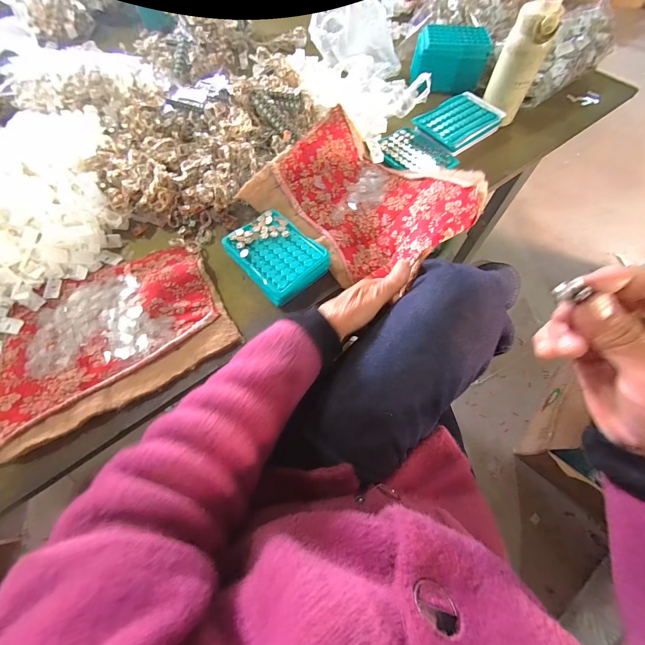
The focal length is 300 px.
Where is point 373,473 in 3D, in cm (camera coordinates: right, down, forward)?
(5.6, 16.4, 32.4)

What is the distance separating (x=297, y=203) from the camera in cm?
45.7

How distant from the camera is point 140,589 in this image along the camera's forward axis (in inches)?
6.11

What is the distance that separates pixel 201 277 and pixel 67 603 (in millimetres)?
335

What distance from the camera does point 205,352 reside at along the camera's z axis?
372mm

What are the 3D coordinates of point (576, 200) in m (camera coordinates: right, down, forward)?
(1.141, -0.550, 1.335)

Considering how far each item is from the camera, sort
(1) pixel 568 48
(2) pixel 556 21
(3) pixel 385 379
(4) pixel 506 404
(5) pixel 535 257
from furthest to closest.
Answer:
(5) pixel 535 257 > (4) pixel 506 404 > (1) pixel 568 48 > (2) pixel 556 21 > (3) pixel 385 379

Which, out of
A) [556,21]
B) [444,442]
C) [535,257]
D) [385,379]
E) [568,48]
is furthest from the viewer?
[535,257]

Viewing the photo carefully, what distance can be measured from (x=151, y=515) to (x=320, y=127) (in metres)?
0.55

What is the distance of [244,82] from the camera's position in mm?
518

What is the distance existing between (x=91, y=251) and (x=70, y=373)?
0.18 metres

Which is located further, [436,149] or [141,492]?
[436,149]

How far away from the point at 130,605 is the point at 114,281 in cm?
37.9

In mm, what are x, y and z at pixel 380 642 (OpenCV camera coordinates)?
(30, 163, 151)

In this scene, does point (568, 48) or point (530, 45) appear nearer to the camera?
point (530, 45)

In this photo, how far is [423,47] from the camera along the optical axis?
1.916ft

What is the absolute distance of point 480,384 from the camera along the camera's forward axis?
1.05m

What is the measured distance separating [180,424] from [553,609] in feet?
3.64

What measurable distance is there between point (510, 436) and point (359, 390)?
0.93m

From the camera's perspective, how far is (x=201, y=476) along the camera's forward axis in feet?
0.74

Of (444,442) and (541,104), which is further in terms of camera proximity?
(541,104)

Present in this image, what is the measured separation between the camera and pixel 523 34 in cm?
45.9

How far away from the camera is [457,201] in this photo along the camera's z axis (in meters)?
0.37
